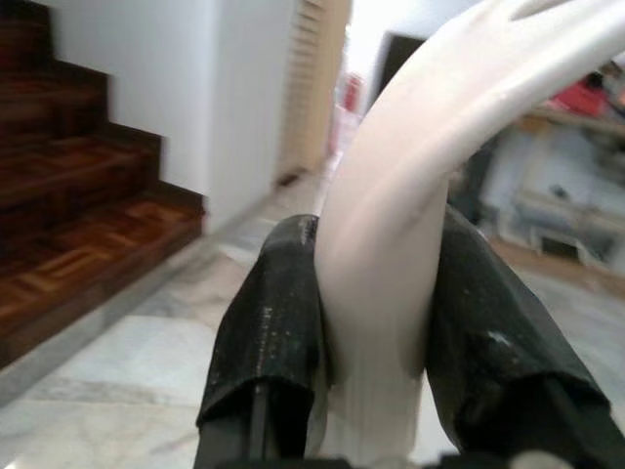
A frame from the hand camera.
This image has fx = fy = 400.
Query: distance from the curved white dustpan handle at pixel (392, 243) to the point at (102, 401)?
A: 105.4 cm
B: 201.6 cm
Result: A: 105.4 cm
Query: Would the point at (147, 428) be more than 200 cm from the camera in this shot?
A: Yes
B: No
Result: B: No
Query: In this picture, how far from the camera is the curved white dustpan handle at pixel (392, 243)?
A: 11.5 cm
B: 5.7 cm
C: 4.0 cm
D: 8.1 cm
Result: B: 5.7 cm
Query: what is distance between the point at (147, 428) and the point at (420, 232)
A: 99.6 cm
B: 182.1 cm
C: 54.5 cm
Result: A: 99.6 cm
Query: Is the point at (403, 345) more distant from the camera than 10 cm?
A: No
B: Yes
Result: A: No
